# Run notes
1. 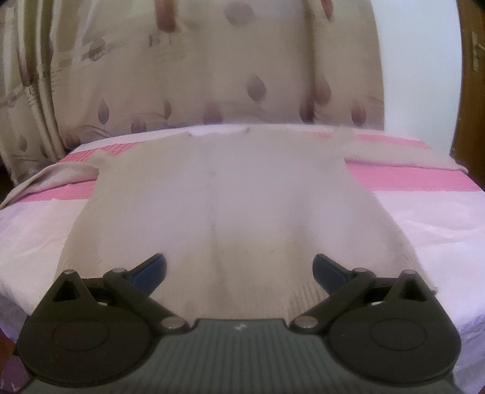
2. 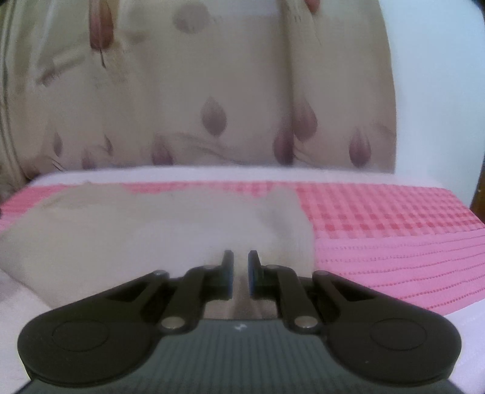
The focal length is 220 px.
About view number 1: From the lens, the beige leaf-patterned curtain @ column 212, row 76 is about 57 centimetres away.
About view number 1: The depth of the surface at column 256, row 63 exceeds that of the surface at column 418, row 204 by 22 centimetres.
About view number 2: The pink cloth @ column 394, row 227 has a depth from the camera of 27 centimetres.
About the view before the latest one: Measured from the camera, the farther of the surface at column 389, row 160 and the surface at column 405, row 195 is the surface at column 389, row 160.
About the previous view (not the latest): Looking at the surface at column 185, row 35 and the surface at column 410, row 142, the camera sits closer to the surface at column 185, row 35.
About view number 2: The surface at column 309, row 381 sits 3 centimetres from the camera.
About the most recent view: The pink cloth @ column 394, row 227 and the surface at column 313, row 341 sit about 30 centimetres from each other.
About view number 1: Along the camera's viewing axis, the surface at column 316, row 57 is 49 centimetres out.
